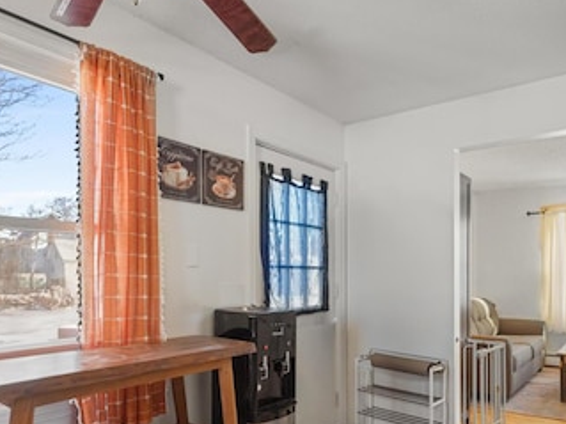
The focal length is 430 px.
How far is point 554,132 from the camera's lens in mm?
2744

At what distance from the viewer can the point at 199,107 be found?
8.72ft

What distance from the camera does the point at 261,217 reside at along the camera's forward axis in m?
2.99

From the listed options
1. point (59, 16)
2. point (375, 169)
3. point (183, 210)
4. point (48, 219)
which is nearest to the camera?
point (59, 16)

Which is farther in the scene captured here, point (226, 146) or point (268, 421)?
point (226, 146)

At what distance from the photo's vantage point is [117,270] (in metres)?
2.03

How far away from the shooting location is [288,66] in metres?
2.86

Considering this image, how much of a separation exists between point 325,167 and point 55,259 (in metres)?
2.16

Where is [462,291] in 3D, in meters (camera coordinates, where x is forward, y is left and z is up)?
(3.16, -1.41, -0.63)

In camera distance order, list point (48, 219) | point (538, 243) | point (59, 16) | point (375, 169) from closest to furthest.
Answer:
point (59, 16)
point (48, 219)
point (375, 169)
point (538, 243)

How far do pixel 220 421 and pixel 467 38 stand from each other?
249 cm

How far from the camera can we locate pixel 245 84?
2961 mm

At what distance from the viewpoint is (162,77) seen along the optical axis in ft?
8.04

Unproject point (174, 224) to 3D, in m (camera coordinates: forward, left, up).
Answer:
(2.44, 0.57, -0.09)

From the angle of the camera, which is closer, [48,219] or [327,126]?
[48,219]

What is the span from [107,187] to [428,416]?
2.65 metres

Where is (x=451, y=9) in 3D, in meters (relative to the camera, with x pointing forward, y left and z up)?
(2.16, -0.83, 0.96)

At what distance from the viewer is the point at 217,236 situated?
2.64 m

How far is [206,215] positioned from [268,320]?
735mm

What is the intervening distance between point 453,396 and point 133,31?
3.01m

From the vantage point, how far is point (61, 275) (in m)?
2.06

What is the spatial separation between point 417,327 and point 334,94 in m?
1.85

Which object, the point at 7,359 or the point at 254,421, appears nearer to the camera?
the point at 7,359
